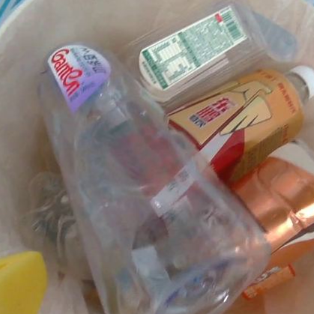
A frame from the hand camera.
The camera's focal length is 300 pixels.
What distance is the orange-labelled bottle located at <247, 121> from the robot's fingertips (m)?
Approximately 0.123 meters.

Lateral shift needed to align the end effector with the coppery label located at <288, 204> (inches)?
2.1 inches to the right.

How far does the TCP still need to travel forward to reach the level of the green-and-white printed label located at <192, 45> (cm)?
Approximately 15.0 centimeters.

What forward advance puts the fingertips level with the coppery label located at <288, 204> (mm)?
Approximately 59 millimeters.

